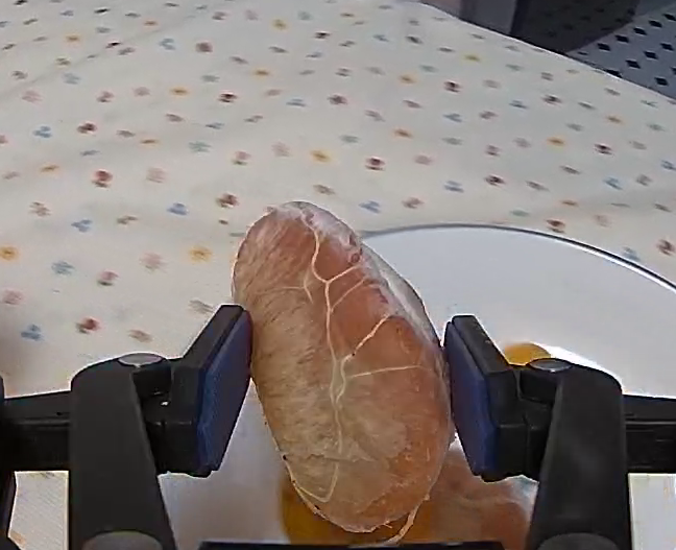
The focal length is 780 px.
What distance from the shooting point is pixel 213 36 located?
16.14 inches

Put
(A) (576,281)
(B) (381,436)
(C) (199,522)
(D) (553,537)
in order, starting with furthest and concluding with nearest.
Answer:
(A) (576,281)
(C) (199,522)
(B) (381,436)
(D) (553,537)

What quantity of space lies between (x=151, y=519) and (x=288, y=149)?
0.976 ft

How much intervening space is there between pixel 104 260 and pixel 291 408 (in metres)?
0.185

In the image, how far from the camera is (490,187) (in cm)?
35.3

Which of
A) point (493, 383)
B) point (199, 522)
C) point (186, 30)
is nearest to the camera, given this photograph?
point (493, 383)

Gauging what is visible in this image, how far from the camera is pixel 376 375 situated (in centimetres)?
13.1

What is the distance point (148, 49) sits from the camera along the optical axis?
38.9 cm

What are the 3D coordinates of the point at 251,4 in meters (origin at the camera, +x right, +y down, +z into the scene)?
(-0.051, -0.157, 0.435)

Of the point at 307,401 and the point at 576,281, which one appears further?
the point at 576,281

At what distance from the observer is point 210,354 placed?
118mm

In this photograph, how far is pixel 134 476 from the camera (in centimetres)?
7.4

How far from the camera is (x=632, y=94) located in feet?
1.389

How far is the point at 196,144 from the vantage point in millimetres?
346

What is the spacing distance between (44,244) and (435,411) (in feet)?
0.725

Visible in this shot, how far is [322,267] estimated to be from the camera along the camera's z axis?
144 mm

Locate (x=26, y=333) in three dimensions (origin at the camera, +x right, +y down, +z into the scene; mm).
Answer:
(-114, 25, 272)

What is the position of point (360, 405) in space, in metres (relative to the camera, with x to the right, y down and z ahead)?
(0.004, 0.022, 0.130)

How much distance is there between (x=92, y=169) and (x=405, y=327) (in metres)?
0.235

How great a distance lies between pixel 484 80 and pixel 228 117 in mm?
145

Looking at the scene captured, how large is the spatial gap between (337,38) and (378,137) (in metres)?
0.089

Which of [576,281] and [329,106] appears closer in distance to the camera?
[576,281]

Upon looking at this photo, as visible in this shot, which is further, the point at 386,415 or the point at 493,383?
the point at 386,415
